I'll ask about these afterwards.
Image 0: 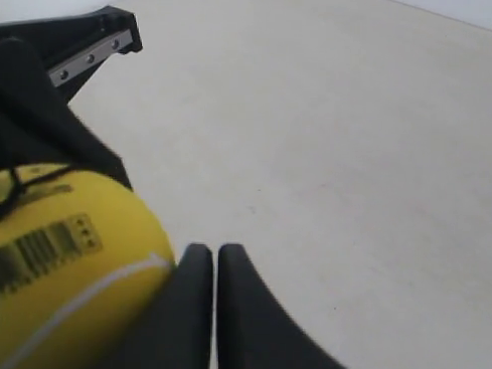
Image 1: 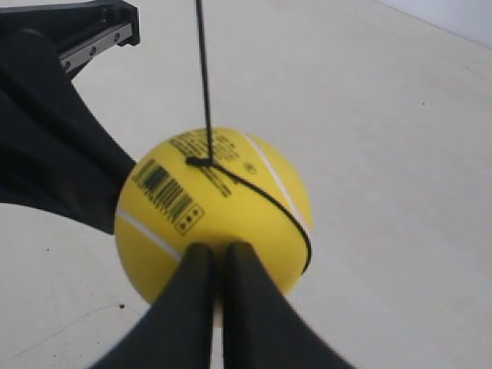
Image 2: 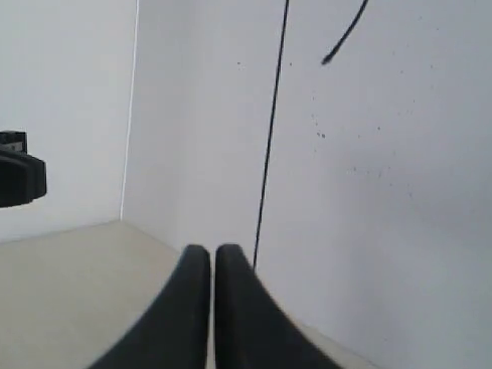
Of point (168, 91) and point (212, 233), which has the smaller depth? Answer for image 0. point (212, 233)
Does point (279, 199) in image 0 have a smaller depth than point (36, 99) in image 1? no
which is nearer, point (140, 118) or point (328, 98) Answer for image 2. point (328, 98)
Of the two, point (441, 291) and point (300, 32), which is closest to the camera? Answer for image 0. point (441, 291)
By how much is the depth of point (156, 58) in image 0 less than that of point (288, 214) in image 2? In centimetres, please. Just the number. 17.3
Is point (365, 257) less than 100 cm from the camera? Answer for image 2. yes
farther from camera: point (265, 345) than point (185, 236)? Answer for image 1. no
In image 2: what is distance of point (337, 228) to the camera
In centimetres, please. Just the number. 79.9
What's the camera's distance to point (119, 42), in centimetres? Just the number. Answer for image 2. 100.0
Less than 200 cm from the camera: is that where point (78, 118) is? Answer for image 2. yes
